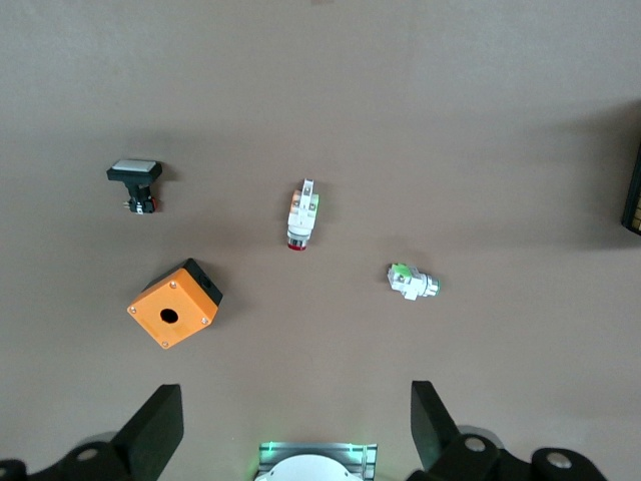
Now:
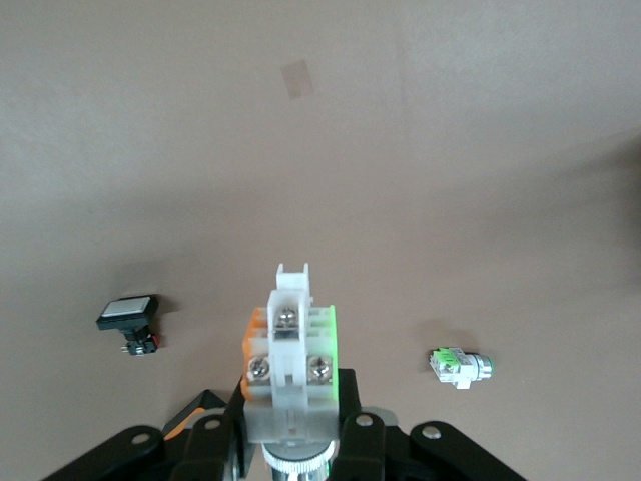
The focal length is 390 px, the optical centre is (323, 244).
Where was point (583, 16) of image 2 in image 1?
out of view
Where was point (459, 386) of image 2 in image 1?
[406, 296]
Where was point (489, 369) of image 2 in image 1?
[435, 288]
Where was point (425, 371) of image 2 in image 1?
[381, 281]
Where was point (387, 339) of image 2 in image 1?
[354, 245]
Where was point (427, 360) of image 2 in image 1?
[385, 271]
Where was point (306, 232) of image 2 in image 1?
[303, 133]
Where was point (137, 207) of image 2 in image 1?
[158, 78]
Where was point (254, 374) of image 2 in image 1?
moved
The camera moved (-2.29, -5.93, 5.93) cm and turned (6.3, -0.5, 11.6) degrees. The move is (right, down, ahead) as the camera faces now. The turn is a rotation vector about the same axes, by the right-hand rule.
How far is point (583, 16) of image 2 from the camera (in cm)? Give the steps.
Match in image 1: out of view, so can't triangulate
Estimated depth ≈ 35.4 cm
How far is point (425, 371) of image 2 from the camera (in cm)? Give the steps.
Match in image 1: (381, 281)
Lens distortion: small
Without the rotation = (381, 281) rotated by (-6.3, 0.5, -11.6) degrees = (396, 312)
Shift in y = 312 − 371 = -59 px
Pixels from centre = 312 − 244 = 68 px
Depth = (focal length × move down − pixels from centre × move ahead) ÷ shift = (390 × (-5.93) − 68 × 5.93) ÷ (-59) = (-2312.7 − 403.24) ÷ (-59) = -2715.94 ÷ (-59) = 46.0 cm
